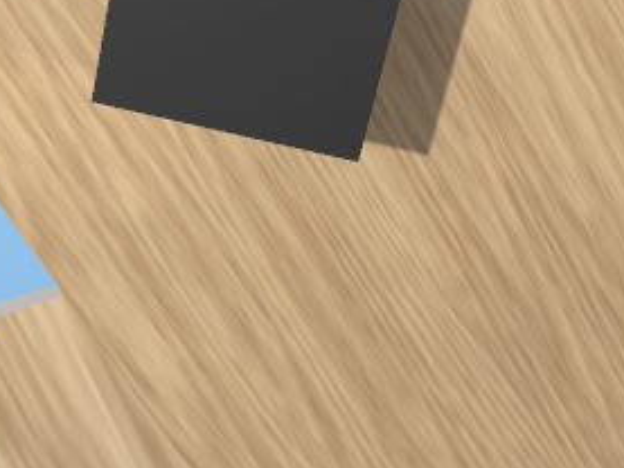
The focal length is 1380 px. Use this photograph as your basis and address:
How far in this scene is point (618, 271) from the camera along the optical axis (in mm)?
426

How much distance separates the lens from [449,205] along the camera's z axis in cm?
41.9

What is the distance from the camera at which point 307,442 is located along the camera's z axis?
18.16 inches

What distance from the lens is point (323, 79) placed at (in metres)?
0.36

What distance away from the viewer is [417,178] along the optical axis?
0.42 meters

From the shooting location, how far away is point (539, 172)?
0.41 metres

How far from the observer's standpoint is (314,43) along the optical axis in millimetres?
358

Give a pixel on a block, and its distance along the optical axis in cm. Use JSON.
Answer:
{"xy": [246, 28], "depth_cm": 35.7}
